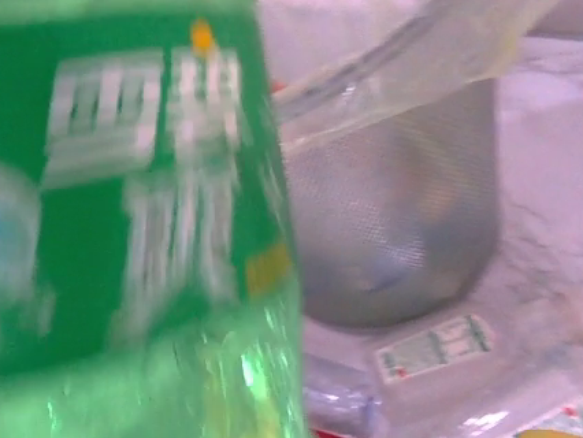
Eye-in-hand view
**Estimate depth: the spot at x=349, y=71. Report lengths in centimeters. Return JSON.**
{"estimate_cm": 22.4}

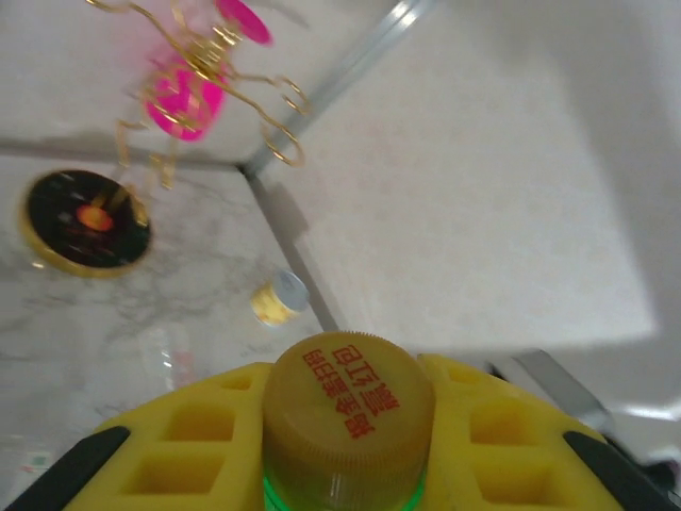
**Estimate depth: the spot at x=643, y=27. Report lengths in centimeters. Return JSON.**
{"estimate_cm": 53.3}

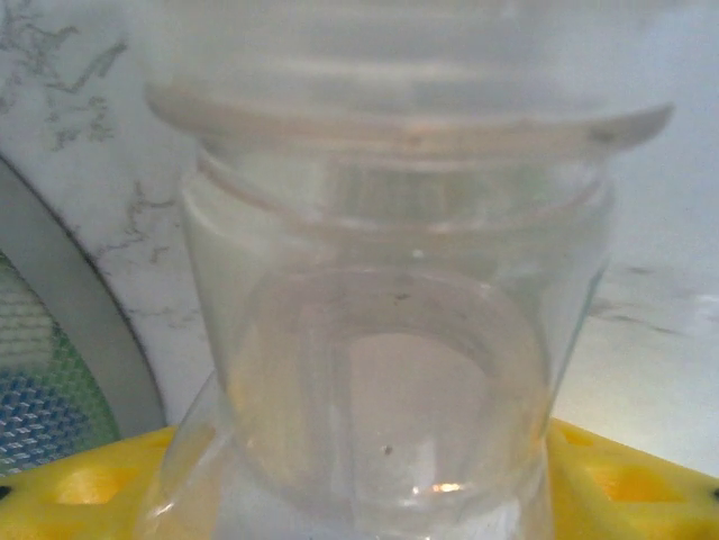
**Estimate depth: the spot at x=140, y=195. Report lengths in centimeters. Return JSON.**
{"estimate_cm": 11.0}

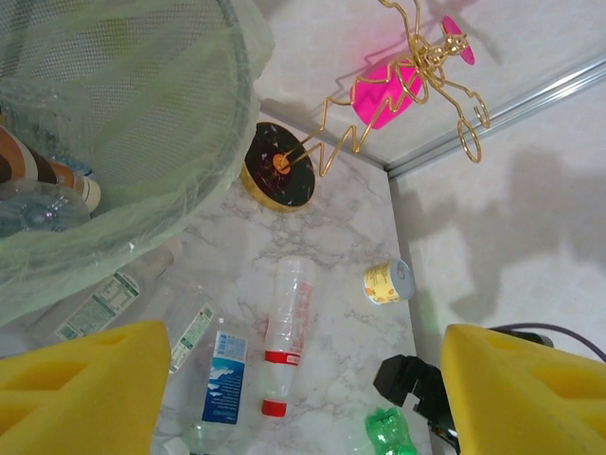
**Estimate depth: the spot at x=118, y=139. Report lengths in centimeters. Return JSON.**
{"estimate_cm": 31.8}

